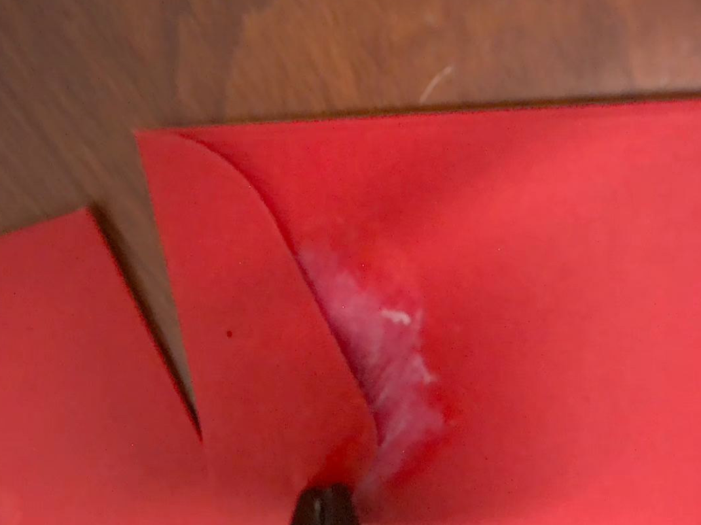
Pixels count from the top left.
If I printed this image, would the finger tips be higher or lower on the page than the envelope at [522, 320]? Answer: lower
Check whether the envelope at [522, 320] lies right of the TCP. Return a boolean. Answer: true
